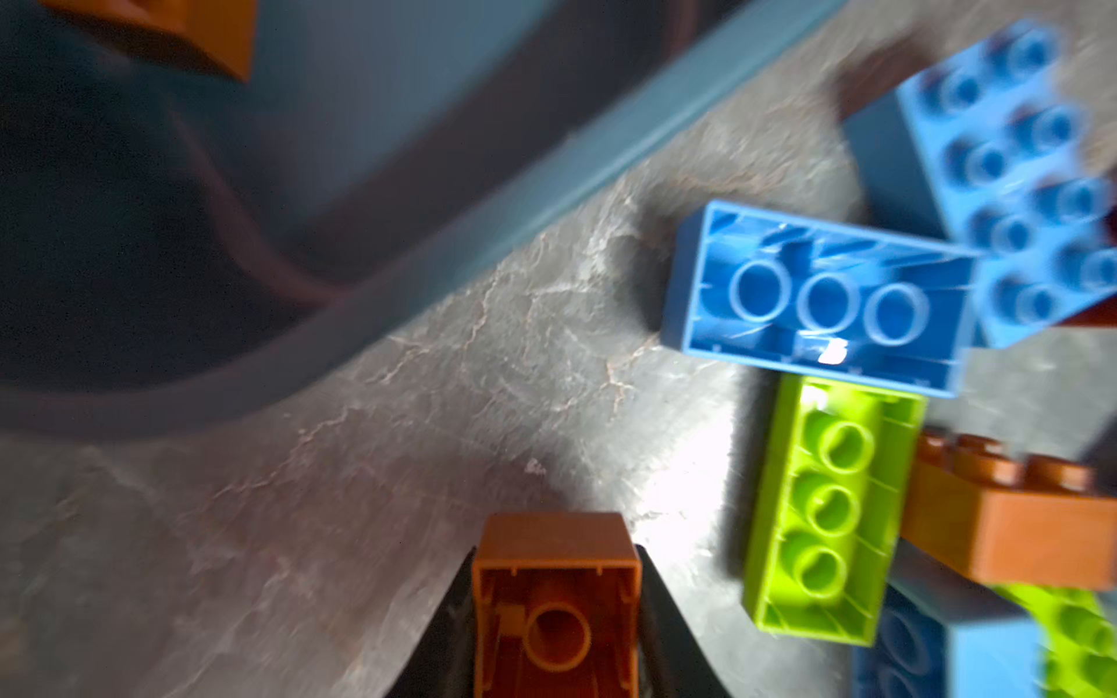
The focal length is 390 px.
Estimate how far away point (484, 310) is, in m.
0.109
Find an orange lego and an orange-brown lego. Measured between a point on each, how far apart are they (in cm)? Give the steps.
Orange lego: pixel (556, 565), depth ≈ 7.4 cm
Orange-brown lego: pixel (195, 35), depth ≈ 8.5 cm
Offset across the image ≈ 12.9 cm
Depth offset = 8.5 − 7.4 = 1.1 cm
Total distance = √(offset across the image² + depth offset²) = √(12.9² + 1.1²) = 12.9 cm
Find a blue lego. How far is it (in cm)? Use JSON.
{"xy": [963, 143], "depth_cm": 8.9}
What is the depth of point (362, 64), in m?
0.100
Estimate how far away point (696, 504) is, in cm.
11.5
